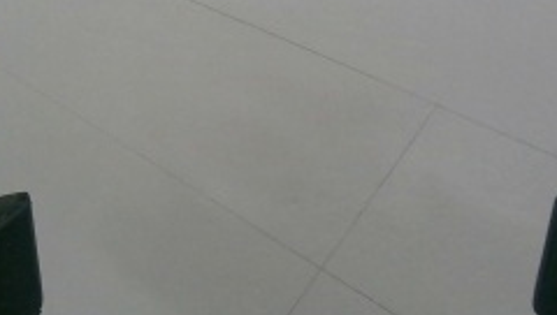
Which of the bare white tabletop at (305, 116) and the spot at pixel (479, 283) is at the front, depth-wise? the spot at pixel (479, 283)
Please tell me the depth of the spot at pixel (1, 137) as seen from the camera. approx. 9.3 inches
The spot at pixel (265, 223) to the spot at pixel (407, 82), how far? approx. 3.7 inches
